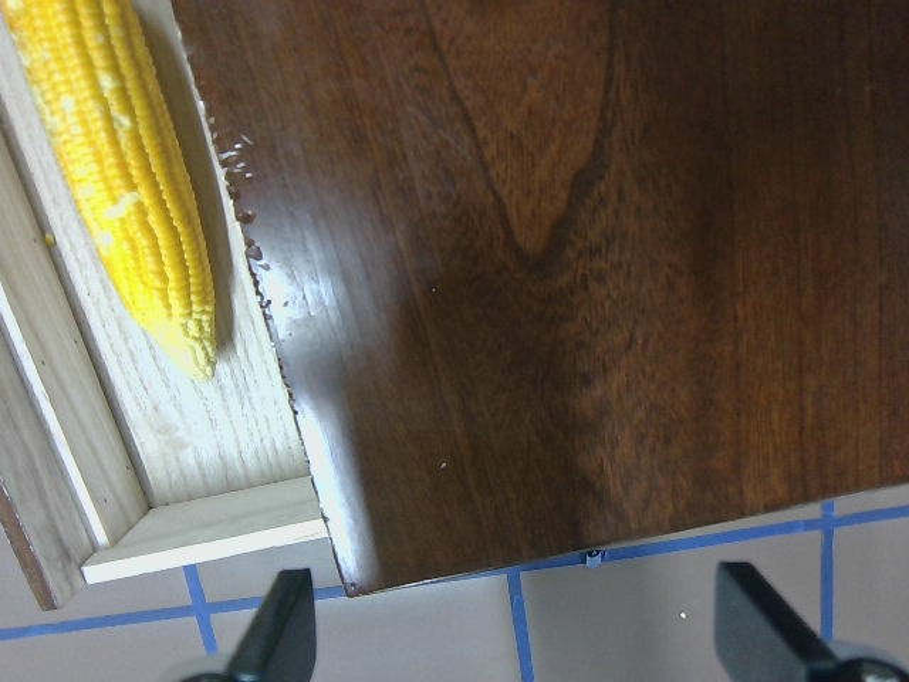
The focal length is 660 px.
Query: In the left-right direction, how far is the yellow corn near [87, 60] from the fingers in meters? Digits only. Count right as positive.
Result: -0.157
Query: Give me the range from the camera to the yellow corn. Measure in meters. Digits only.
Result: 0.254
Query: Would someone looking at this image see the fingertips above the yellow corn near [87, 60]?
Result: no
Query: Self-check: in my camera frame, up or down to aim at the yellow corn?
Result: up
